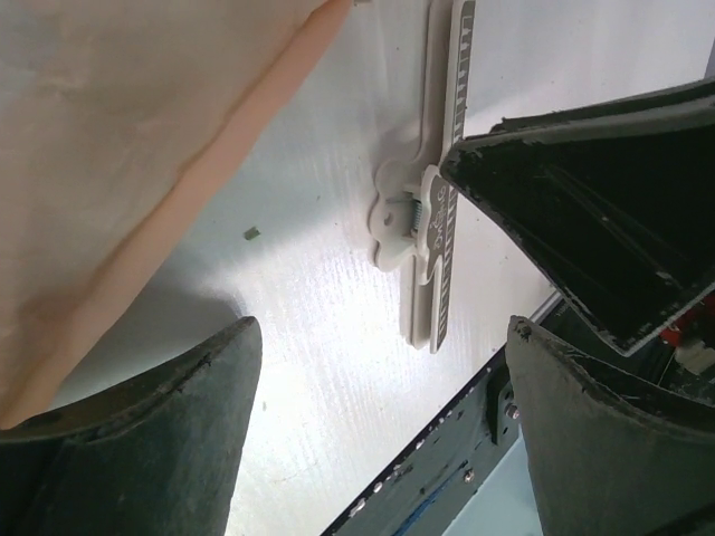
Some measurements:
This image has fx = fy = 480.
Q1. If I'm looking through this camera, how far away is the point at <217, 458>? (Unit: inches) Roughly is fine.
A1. 4

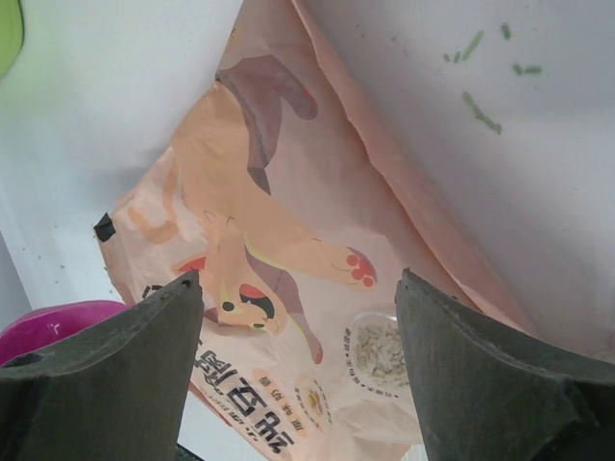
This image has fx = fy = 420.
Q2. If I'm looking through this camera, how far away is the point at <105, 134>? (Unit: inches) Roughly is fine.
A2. 15

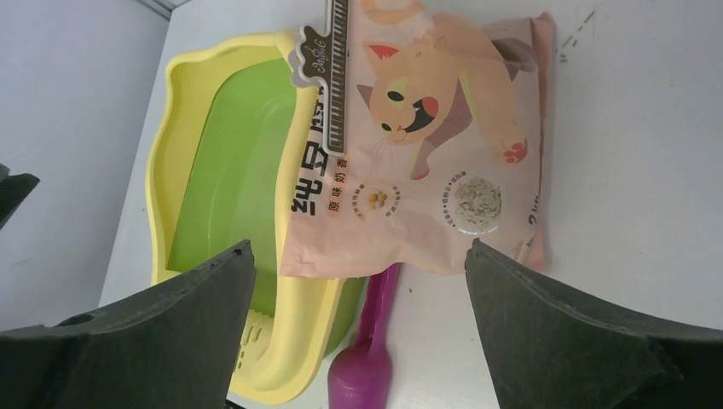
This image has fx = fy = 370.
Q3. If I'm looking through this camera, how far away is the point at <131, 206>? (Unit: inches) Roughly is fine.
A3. 28

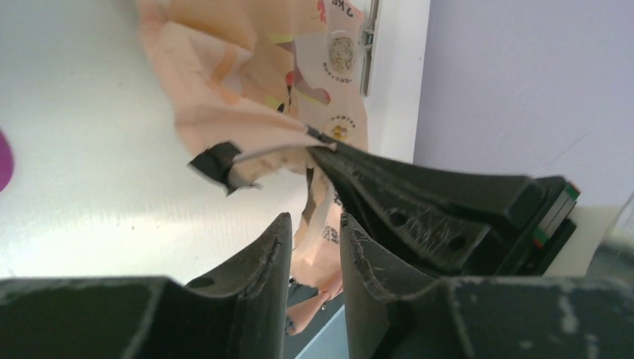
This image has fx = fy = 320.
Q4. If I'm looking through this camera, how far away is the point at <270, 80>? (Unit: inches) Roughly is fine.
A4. 9

